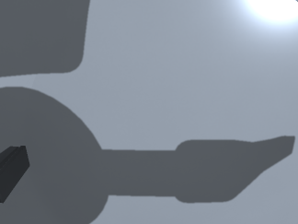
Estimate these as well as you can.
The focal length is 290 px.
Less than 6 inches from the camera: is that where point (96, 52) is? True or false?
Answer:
true
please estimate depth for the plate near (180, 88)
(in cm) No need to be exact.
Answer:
10 centimetres, roughly.
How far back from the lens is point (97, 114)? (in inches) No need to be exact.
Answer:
Point (97, 114) sits about 4 inches away.
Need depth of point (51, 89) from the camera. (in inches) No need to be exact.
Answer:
4 inches.
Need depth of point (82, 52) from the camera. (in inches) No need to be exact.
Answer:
Depth: 4 inches.
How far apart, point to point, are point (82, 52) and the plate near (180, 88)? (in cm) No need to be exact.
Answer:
It's about 4 centimetres.
